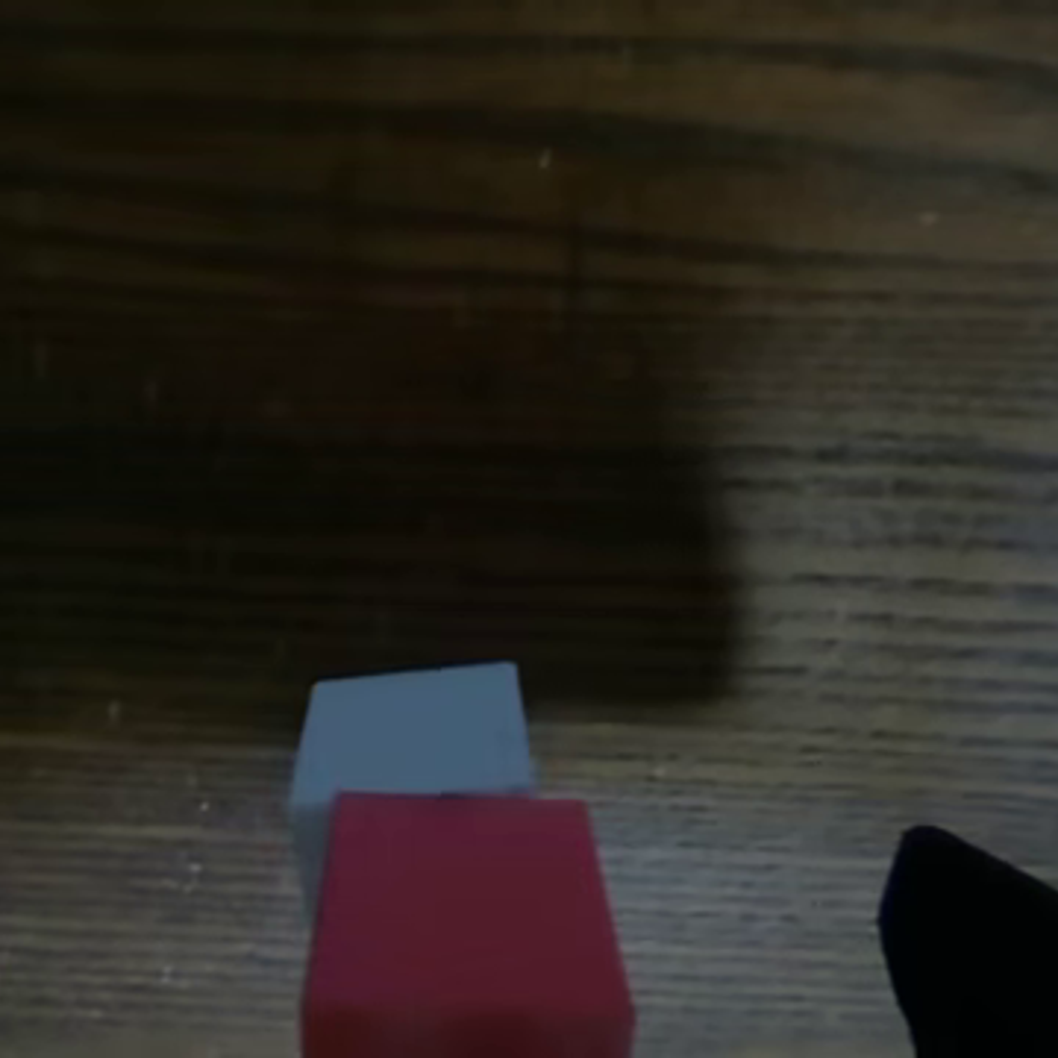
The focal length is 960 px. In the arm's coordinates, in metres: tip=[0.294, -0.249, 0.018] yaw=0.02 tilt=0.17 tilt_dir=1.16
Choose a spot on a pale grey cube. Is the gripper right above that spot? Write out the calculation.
Pale grey cube: at (412, 727)
Where the gripper would land: (420, 739)
Error right in the picture: about -0.001 m
Error up in the picture: about 0.009 m
Picture right, in the arm's axes = (cos(yaw), sin(yaw)) = (cos(0.02), sin(0.02)) = (1.000, 0.020)
Picture up, in the arm's axes = (-sin(yaw), cos(yaw)) = (-0.020, 1.000)
Move = error right * picture right + error up * picture up = -0.001 * (1.000, 0.020) + 0.009 * (-0.020, 1.000) = (-0.001, 0.009) m
Goal = tip + move = (0.294, -0.249) + (-0.001, 0.009) = (0.293, -0.240) m
Length of the move = sqrt((-0.001)^2 + 0.009^2) = 0.009 m
Lined up (within 0.02 m)? 0.009 < 0.02, so yes
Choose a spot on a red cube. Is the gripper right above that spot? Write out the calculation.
Red cube: at (468, 924)
Where the gripper would land: (420, 739)
Error right in the picture: about 0.003 m
Error up in the picture: about 0.010 m (measured parallel to the ground, though from here the point appears below the landing spot)
Picture right, in the arm's axes = (cos(yaw), sin(yaw)) = (cos(0.02), sin(0.02)) = (1.000, 0.020)
Picture up, in the arm's axes = (-sin(yaw), cos(yaw)) = (-0.020, 1.000)
Move = error right * picture right + error up * picture up = 0.003 * (1.000, 0.020) + 0.010 * (-0.020, 1.000) = (0.003, 0.010) m
Goal = tip + move = (0.294, -0.249) + (0.003, 0.010) = (0.297, -0.239) m
Length of the move = sqrt(0.003^2 + 0.010^2) = 0.010 m
Lined up (within 0.02 m)? 0.010 < 0.02, so yes
